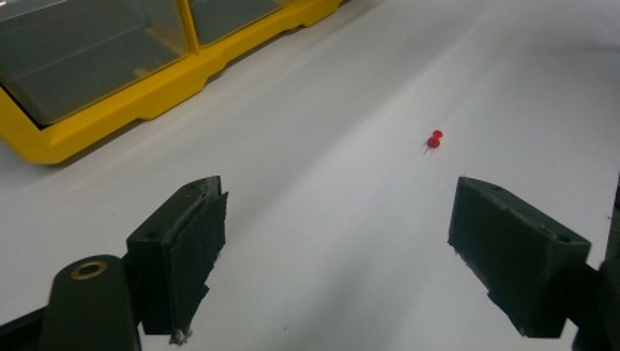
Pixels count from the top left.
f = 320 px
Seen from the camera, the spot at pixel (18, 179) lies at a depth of 20.9 centimetres.
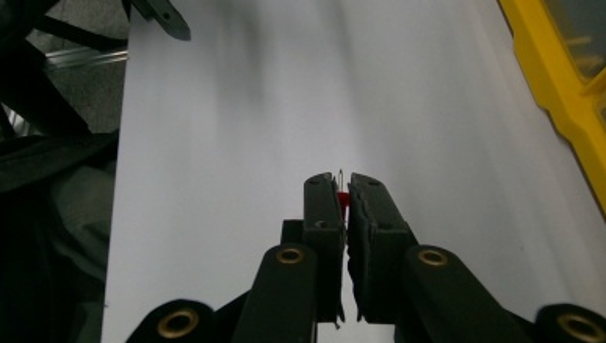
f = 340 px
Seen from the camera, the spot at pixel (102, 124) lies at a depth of 112.6 centimetres.
